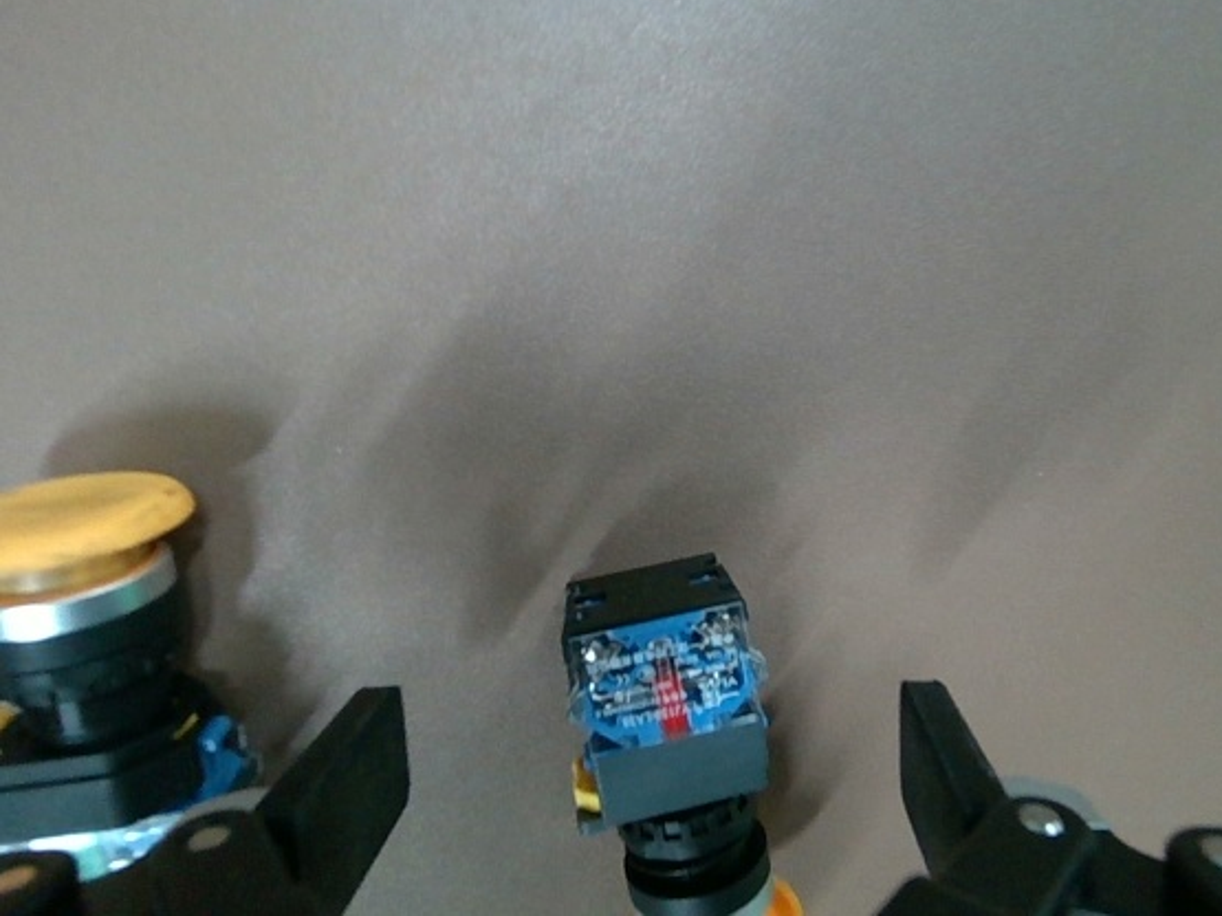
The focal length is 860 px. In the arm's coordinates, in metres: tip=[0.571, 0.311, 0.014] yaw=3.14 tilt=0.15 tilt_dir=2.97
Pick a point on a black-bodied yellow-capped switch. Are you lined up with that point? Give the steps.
Black-bodied yellow-capped switch: at (666, 712)
Going straight down, the gripper lands at: (653, 701)
Error right in the image ≈ 0.002 m
Error up in the image ≈ 0.002 m
Image right, in the arm's axes = (cos(yaw), sin(yaw)) = (cos(3.14), sin(3.14)) = (-1.000, 0.002)
Image up, in the arm's axes = (-sin(yaw), cos(yaw)) = (-0.002, -1.000)
Move = error right × image right + error up × image up = 0.002 × (-1.000, 0.002) + 0.002 × (-0.002, -1.000) = (-0.002, -0.002) m
New position = tip + move = (0.571, 0.311) + (-0.002, -0.002) = (0.569, 0.309) m
Distance to move = √((-0.002)² + (-0.002)²) = 0.003 m
Lined up (within 0.02 m)? 0.003 < 0.02, so yes
